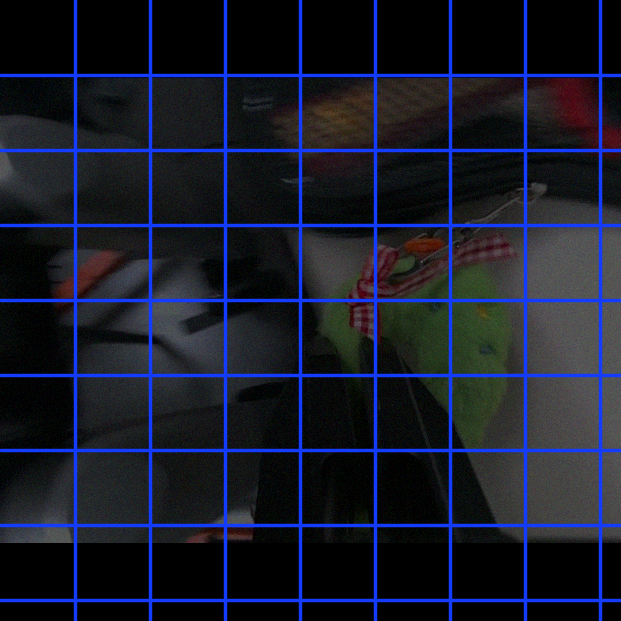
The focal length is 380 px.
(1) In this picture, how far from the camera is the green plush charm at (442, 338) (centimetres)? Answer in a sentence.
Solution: The camera is 10.1 centimeters from the green plush charm at (442, 338).
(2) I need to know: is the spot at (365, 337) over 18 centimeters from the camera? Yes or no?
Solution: no
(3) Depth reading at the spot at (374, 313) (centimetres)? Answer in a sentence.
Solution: That's 9.5 centimeters.
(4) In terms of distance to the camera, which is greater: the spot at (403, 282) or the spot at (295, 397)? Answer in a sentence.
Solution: That would be the spot at (403, 282).
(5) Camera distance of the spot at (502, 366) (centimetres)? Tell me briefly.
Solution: Maybe 9.8 centimeters.
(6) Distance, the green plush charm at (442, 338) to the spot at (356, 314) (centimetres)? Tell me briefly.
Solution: Best guess: 2.5 centimeters.
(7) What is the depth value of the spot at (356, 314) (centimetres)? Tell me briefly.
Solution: 9.5 centimeters or so.
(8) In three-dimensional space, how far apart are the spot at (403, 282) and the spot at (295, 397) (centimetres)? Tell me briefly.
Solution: Best guess: 4.8 centimeters.
